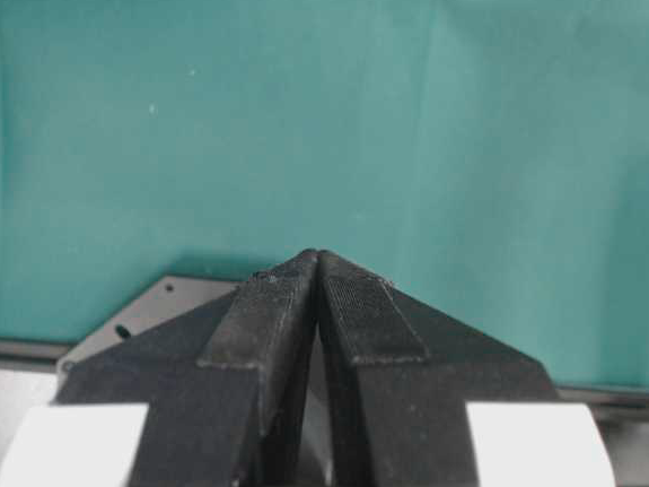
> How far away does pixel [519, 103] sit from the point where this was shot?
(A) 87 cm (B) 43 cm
(B) 43 cm
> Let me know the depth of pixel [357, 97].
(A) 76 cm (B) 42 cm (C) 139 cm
(B) 42 cm
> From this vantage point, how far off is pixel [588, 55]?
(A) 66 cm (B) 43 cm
(B) 43 cm
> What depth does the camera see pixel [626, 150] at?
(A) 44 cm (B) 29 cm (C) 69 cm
(A) 44 cm
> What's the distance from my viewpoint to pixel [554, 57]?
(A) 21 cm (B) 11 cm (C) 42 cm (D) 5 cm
(C) 42 cm
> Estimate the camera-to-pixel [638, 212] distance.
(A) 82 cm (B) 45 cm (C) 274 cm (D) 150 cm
(B) 45 cm
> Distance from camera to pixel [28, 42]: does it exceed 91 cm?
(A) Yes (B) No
(B) No
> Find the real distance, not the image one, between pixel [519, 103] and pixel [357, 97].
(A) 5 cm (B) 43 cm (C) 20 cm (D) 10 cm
(D) 10 cm
